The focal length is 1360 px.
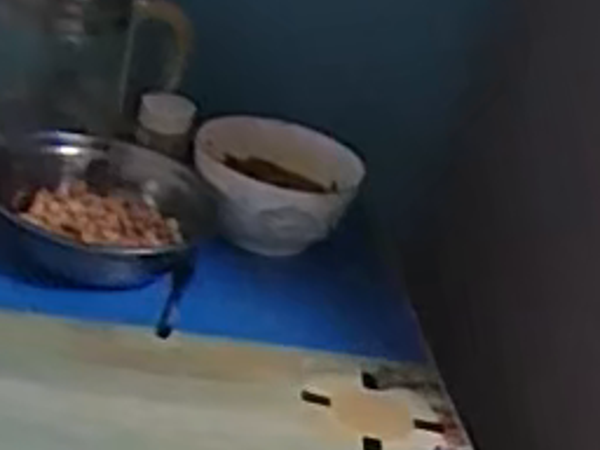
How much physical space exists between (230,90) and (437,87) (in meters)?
0.178

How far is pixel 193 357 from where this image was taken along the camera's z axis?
981 mm

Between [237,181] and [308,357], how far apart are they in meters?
0.162

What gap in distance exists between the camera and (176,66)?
1152 millimetres

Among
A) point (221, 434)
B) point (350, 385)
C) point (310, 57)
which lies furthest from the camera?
point (310, 57)

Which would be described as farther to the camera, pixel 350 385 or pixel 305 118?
pixel 305 118

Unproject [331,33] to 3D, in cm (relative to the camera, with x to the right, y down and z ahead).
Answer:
(2.5, -15.1, 107.9)

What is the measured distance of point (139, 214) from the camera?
1102 mm

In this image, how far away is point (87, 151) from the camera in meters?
1.124

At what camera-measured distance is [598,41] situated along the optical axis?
1027 mm

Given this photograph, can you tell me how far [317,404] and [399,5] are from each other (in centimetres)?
30.1

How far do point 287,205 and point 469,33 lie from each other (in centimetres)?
19.3

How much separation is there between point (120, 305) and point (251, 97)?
237 millimetres

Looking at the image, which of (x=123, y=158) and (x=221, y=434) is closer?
(x=221, y=434)

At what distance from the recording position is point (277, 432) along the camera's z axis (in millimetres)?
933

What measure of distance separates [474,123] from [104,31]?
313mm

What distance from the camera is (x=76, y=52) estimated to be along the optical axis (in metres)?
1.136

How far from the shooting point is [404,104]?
1.120 meters

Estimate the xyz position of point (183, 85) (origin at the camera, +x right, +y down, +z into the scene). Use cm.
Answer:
(-10.0, -12.0, 116.6)

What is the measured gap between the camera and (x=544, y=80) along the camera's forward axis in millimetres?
1071

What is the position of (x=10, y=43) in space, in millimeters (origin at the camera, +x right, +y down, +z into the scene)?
(-245, -154, 1135)

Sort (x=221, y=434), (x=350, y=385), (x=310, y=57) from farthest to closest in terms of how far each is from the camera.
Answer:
(x=310, y=57) > (x=350, y=385) > (x=221, y=434)
